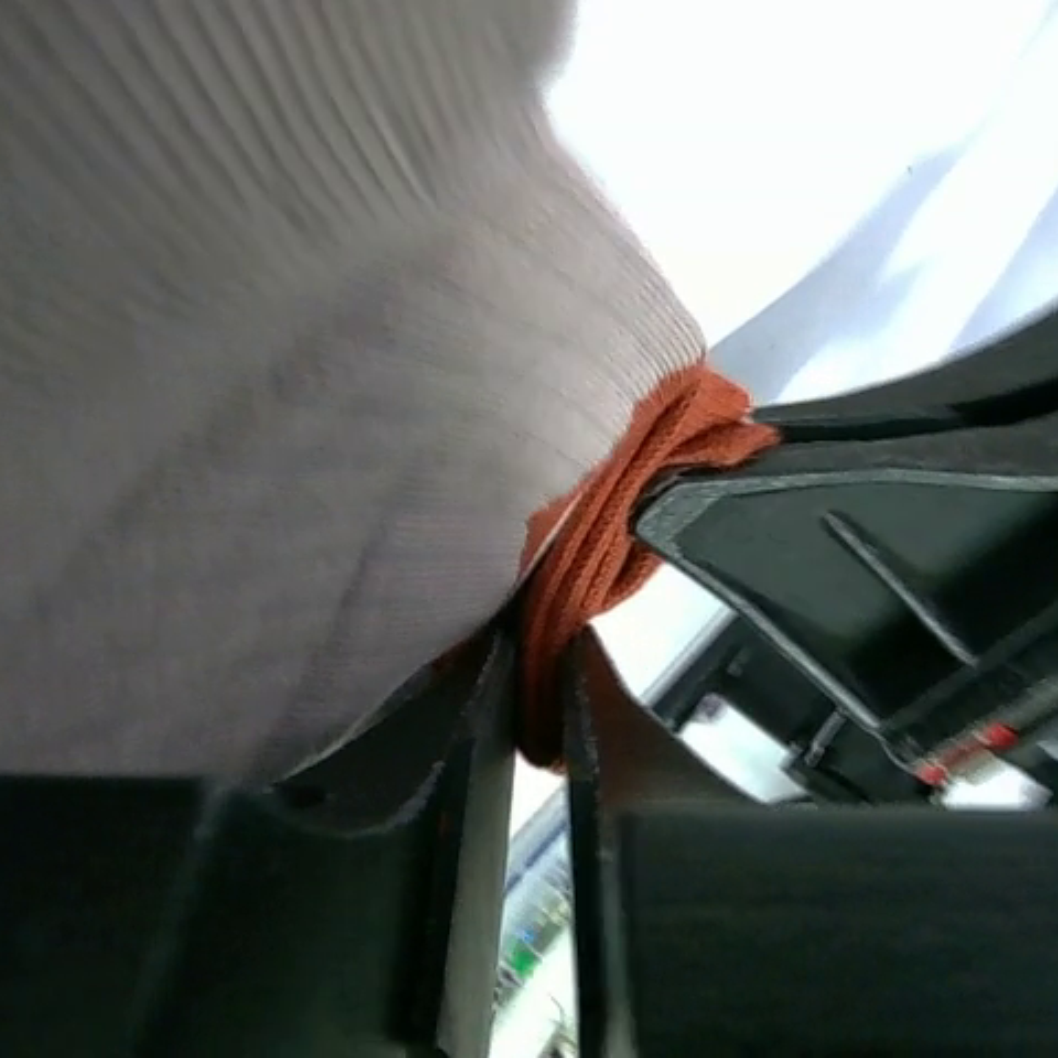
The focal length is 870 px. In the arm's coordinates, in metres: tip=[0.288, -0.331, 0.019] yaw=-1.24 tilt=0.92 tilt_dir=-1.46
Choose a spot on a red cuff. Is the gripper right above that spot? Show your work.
Red cuff: pixel (600, 554)
Going straight down, the gripper lands at: (504, 610)
Offset right in the picture ≈ 0.012 m
Offset up in the picture ≈ 0.015 m
Picture right, in the arm's axes = (cos(yaw), sin(yaw)) = (cos(-1.24), sin(-1.24)) = (0.325, -0.946)
Picture up, in the arm's axes = (-sin(yaw), cos(yaw)) = (0.946, 0.325)
Move = offset right × picture right + offset up × picture up = 0.012 × (0.325, -0.946) + 0.015 × (0.946, 0.325) = (0.018, -0.006) m
Target = tip + move = (0.288, -0.331) + (0.018, -0.006) = (0.306, -0.337) m
Length of the move = √(0.018² + (-0.006)²) = 0.019 m
Lined up (within 0.02 m)? 0.019 < 0.02, so yes
